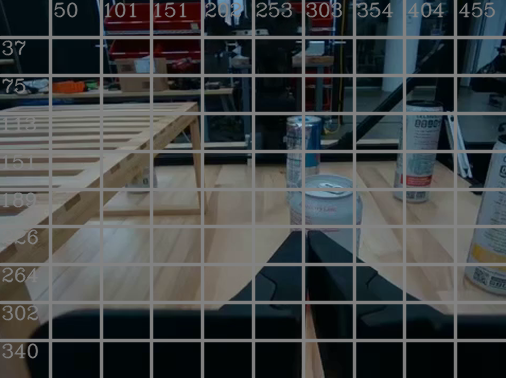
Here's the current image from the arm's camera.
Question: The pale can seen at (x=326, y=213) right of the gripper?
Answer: Yep.

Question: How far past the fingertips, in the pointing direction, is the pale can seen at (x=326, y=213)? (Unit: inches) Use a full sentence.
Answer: Along where the gripper points, the separation between its tips and the pale can seen at (x=326, y=213) is 6.5 inches.

